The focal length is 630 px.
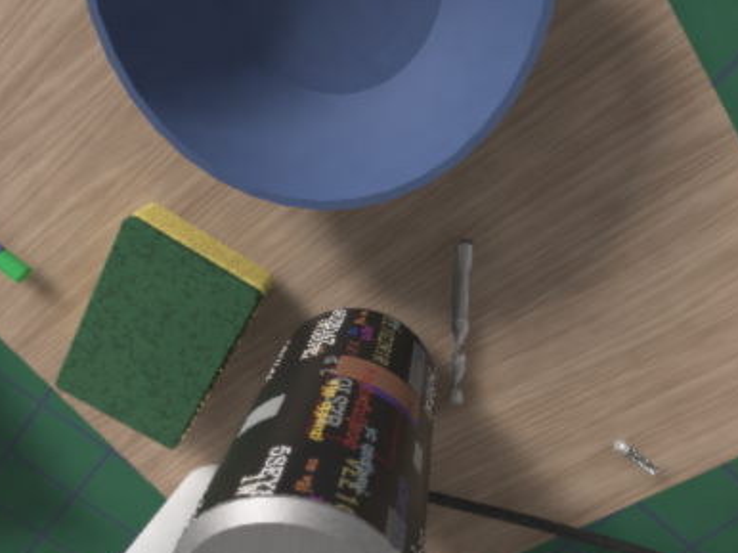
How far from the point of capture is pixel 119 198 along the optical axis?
254 millimetres

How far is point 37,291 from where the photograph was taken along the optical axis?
0.274 m

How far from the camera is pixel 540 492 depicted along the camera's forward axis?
27.7 centimetres

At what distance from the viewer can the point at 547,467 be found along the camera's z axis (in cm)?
27.2

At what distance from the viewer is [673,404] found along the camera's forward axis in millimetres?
253

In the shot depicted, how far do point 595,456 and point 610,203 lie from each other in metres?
0.110

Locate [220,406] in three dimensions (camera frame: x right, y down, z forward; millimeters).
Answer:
(-66, 59, 283)

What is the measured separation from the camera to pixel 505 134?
226 millimetres

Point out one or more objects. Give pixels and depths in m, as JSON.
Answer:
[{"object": "bowl", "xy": [320, 20], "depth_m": 0.218}, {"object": "can", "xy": [316, 506], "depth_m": 0.146}, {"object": "bolt", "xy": [631, 454], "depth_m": 0.258}, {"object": "sponge", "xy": [161, 324], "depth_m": 0.243}]

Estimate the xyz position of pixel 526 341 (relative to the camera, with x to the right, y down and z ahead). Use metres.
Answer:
(0.064, 0.027, 0.252)

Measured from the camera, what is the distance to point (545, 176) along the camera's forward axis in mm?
229

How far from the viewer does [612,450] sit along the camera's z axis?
0.264 metres
